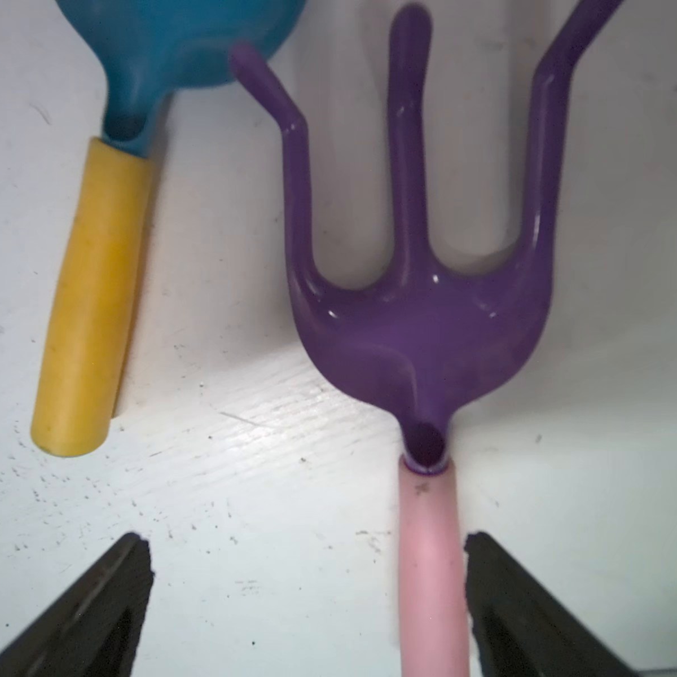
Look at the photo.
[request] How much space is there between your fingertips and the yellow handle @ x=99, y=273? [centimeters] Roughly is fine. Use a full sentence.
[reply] The yellow handle @ x=99, y=273 is located 9 centimeters from the end effector's fingertips.
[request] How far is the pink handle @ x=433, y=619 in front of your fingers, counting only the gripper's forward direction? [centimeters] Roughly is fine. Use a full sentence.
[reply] The axial distance from the jaws to the pink handle @ x=433, y=619 is 1 centimeter.
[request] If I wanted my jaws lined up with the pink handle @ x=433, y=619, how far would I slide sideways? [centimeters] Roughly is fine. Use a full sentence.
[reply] Laterally, the pink handle @ x=433, y=619 lies away from the gripper tips by 4 centimeters to the right.
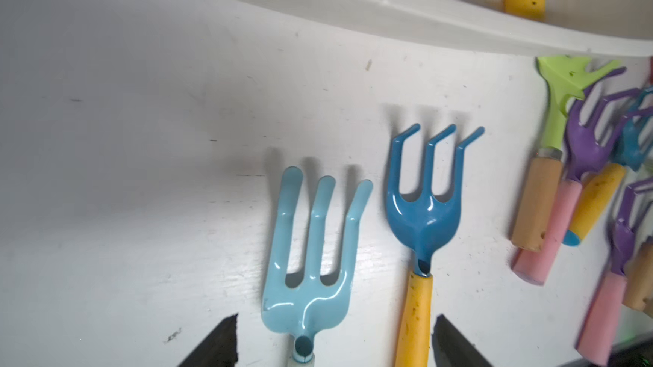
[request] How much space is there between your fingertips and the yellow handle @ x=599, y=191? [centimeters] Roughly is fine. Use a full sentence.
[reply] The yellow handle @ x=599, y=191 is located 32 centimeters from the end effector's fingertips.
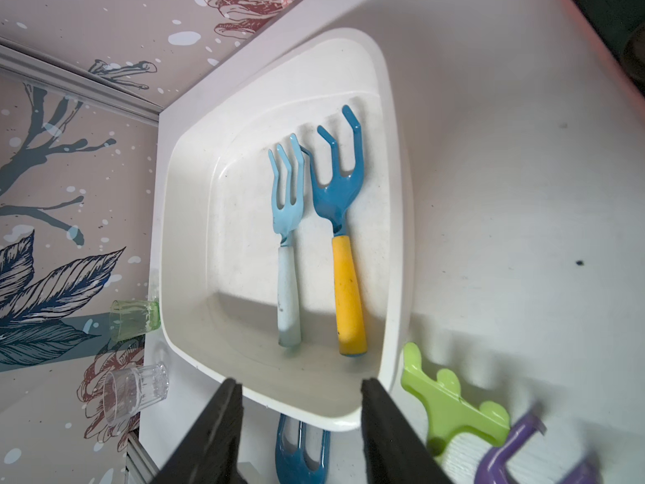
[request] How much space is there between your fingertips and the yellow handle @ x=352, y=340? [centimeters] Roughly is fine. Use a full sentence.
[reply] The yellow handle @ x=352, y=340 is located 16 centimeters from the end effector's fingertips.
